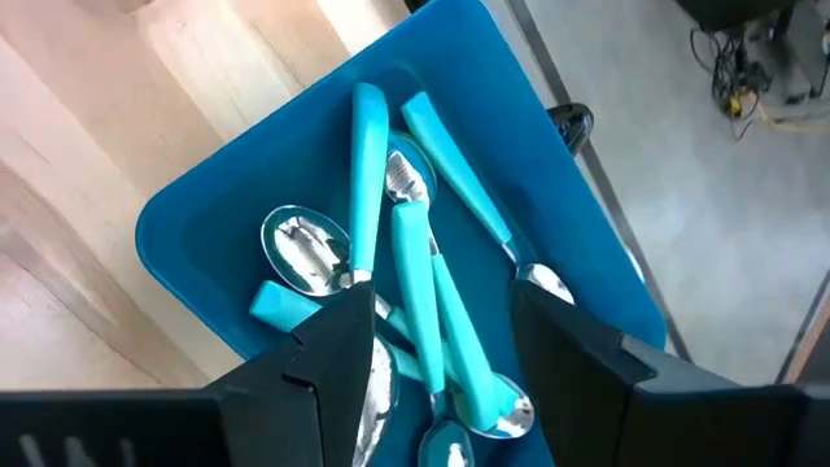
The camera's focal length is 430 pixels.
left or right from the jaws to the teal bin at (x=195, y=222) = left
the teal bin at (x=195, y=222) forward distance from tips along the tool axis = 9.1 cm
